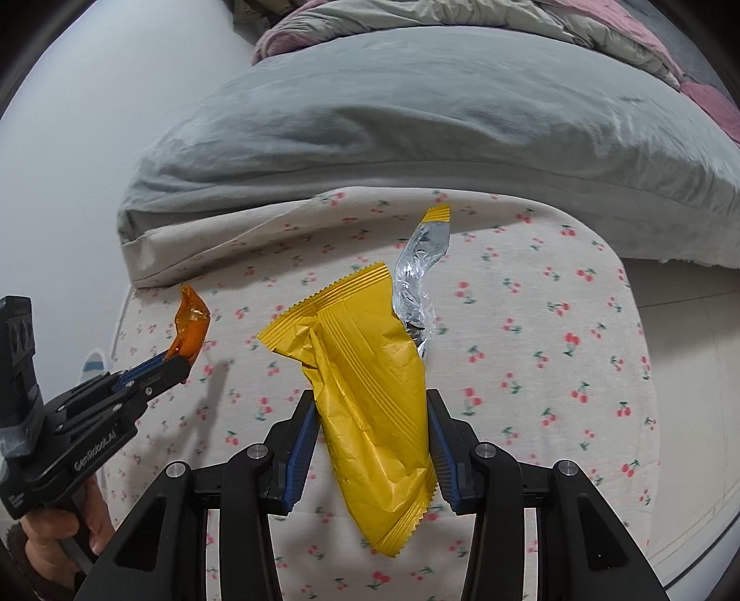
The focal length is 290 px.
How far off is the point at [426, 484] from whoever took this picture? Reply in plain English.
The camera depth at the point at [426, 484] is 3.6 in.

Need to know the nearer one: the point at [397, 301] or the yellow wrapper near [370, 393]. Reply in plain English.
In this photo, of the point at [397, 301] and the yellow wrapper near [370, 393], the one closer to the camera is the yellow wrapper near [370, 393].

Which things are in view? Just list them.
Yellow wrapper, orange scrap, two grippers, a hand, patterned cloth, grey bedding

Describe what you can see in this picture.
My gripper jaws are around a yellow wrapper above a patterned cloth, while a hand at the left holds another gripper with an orange scrap in its tip, and grey bedding lies behind.

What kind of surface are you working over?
I'm working over a pale cloth printed with small red cherries.

